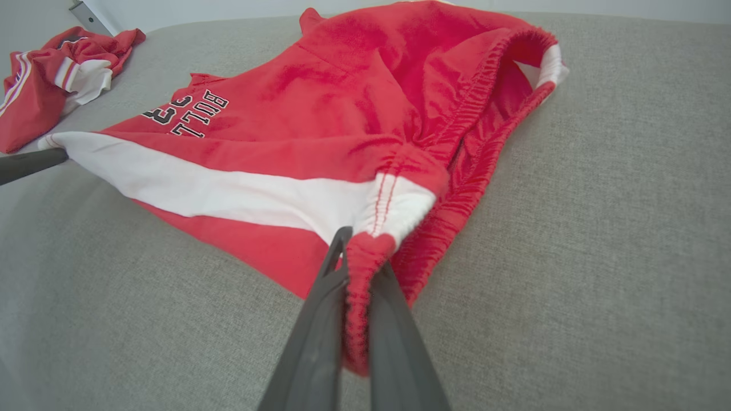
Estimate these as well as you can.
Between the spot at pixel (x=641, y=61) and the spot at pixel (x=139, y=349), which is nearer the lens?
the spot at pixel (x=139, y=349)
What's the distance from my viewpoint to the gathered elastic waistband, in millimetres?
152 millimetres
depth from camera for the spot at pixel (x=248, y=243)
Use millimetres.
140 millimetres
